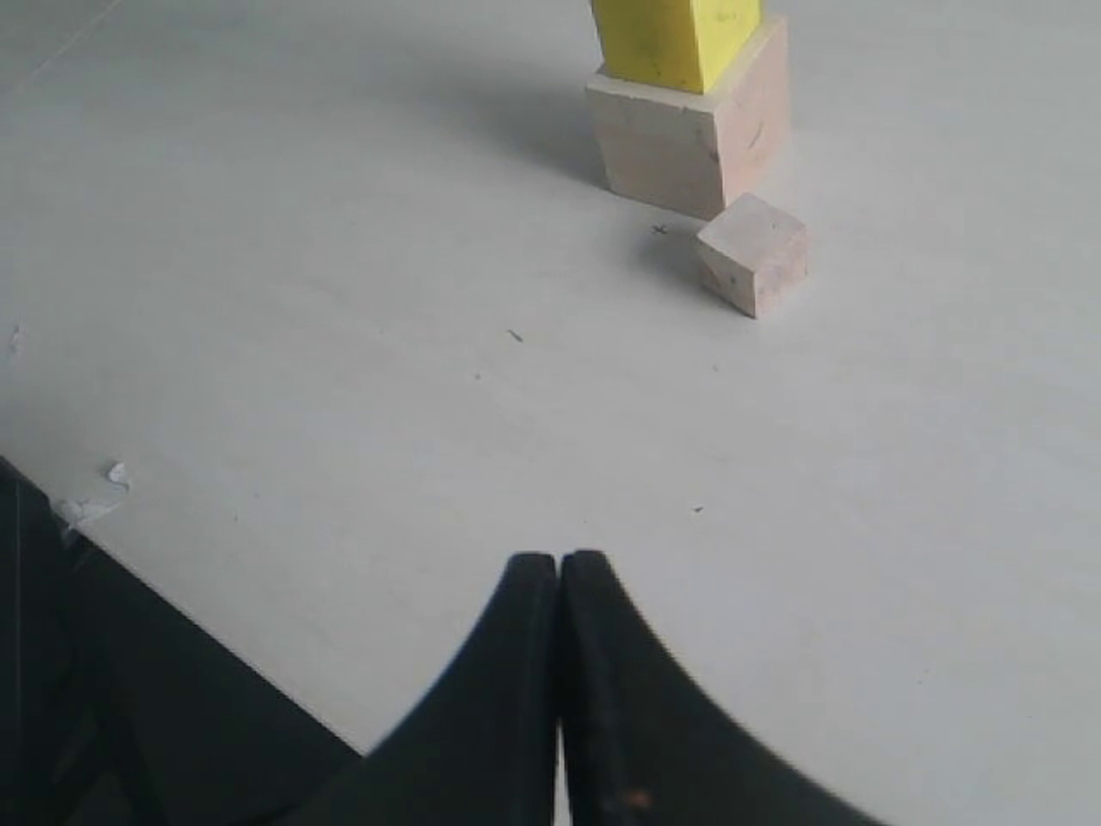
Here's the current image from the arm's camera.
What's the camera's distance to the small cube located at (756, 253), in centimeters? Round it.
~42 centimeters

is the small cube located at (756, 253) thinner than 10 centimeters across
yep

